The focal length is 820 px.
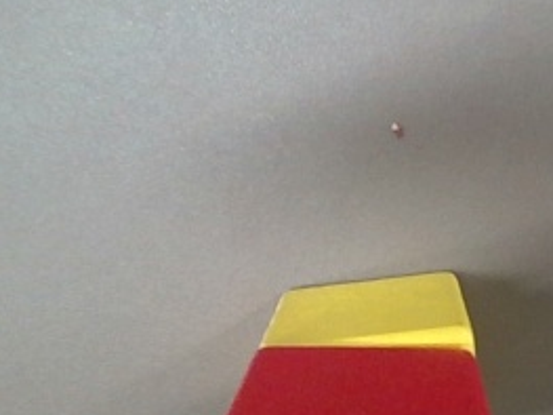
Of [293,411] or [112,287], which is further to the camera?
[112,287]

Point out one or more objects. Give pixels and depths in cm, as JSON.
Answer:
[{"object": "yellow cube", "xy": [366, 312], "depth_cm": 20.4}]

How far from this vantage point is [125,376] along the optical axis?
0.806 ft

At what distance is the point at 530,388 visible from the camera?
0.232 metres

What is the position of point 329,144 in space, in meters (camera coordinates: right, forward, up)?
(0.015, 0.226, 0.017)

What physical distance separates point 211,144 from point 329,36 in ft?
0.142

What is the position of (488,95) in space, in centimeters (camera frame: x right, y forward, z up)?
(5.8, 21.8, 3.0)

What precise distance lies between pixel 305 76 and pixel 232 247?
0.052 meters

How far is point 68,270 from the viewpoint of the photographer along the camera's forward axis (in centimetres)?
24.2

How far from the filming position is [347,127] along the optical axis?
0.224 metres

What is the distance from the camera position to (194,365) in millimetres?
243

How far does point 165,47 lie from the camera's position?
0.226 metres

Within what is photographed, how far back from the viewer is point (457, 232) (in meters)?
0.226

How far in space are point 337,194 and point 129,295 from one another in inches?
2.61

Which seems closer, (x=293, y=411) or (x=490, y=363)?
(x=293, y=411)

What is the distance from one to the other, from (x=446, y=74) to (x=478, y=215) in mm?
40

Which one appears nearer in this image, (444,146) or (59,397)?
(444,146)

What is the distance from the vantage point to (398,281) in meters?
0.226
